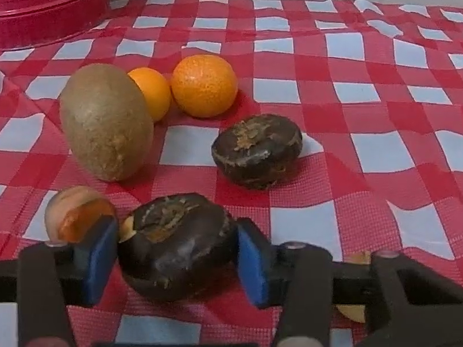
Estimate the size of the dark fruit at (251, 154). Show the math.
True span ≈ 4.2 cm
Edge pixels: (221, 171), (300, 130)
Apparent span = √((300 - 221)² + (171 - 130)²) = 89 px
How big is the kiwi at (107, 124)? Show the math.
True span ≈ 5.9 cm
Edge pixels: (85, 66), (127, 177)
Apparent span = √((127 - 85)² + (177 - 66)²) = 119 px
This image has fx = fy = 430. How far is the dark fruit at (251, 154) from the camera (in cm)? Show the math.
Depth = focal length · true span / apparent span = 430 · 4.2 / 89 = 20.3 cm
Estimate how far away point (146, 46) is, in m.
0.350
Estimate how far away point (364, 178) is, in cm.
19.7
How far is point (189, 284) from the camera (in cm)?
11.9
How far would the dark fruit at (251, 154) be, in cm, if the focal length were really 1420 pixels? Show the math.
Depth = focal length · true span / apparent span = 1420 · 4.2 / 89 = 67.0 cm
